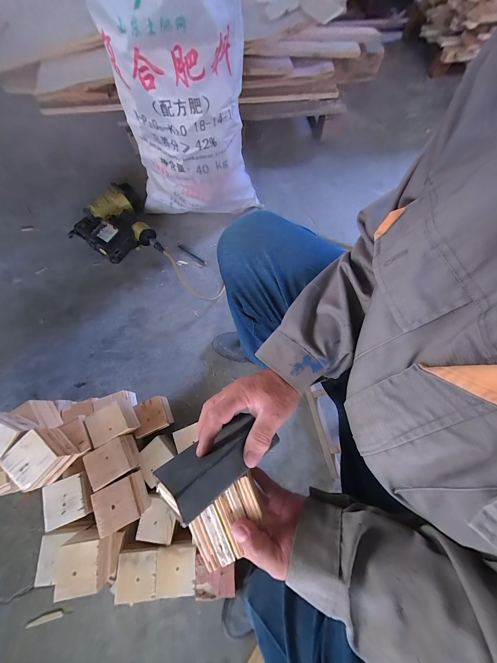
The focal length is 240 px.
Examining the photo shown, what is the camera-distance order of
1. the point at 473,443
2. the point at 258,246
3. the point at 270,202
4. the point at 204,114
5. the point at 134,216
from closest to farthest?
the point at 473,443 < the point at 258,246 < the point at 204,114 < the point at 134,216 < the point at 270,202

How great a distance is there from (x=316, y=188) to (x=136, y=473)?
126.6cm

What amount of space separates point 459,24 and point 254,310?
1885mm

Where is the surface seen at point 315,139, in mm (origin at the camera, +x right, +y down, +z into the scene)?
(310, -883, 1091)

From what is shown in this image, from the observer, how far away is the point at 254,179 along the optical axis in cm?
99.7

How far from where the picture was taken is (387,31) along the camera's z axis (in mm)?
1395

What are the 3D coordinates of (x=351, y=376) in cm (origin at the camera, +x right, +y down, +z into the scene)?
(11.5, 5.1, 26.4)

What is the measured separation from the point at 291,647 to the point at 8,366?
1.046 m

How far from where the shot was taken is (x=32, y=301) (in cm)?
87.9

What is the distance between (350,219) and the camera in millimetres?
1021

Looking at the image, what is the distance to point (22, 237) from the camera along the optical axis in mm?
980

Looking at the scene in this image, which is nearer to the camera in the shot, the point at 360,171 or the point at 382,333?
the point at 382,333

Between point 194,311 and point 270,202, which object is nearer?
point 194,311

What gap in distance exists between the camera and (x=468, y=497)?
0.624 feet

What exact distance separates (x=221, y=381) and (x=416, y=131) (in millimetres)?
1565

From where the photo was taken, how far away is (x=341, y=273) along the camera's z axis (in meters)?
0.325

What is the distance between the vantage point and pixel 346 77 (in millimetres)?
1057

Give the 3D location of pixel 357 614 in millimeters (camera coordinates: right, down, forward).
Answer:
(111, 289, 242)

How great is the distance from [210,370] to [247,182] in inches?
29.44

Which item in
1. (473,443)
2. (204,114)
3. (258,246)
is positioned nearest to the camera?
(473,443)

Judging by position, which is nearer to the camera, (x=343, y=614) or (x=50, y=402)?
(x=343, y=614)

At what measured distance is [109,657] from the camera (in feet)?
1.909

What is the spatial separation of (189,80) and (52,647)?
1.421m
